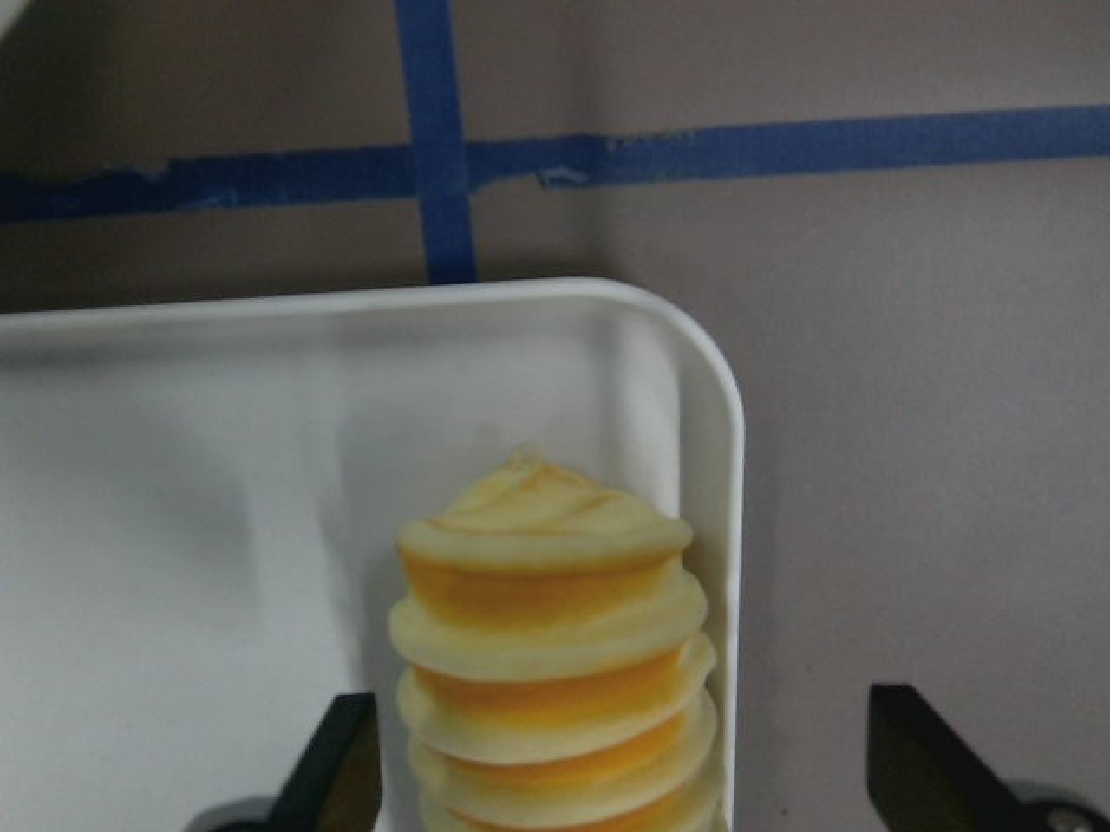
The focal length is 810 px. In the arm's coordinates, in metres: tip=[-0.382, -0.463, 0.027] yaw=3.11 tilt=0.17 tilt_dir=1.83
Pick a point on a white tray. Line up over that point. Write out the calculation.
White tray: at (214, 463)
Spot straight below the gripper: (617, 706)
Offset right in the image ~ -0.083 m
Offset up in the image ~ 0.043 m
Image right, in the arm's axes = (cos(yaw), sin(yaw)) = (cos(3.11), sin(3.11)) = (-1.000, 0.032)
Image up, in the arm's axes = (-sin(yaw), cos(yaw)) = (-0.032, -1.000)
Move = offset right * image right + offset up * image up = -0.083 * (-1.000, 0.032) + 0.043 * (-0.032, -1.000) = (0.082, -0.046) m
New position = tip + move = (-0.382, -0.463) + (0.082, -0.046) = (-0.300, -0.509) m
Distance to move = sqrt(0.082**2 + (-0.046)**2) = 0.094 m
Lined up before moving (within 0.02 m)? 0.094 >= 0.02, so no
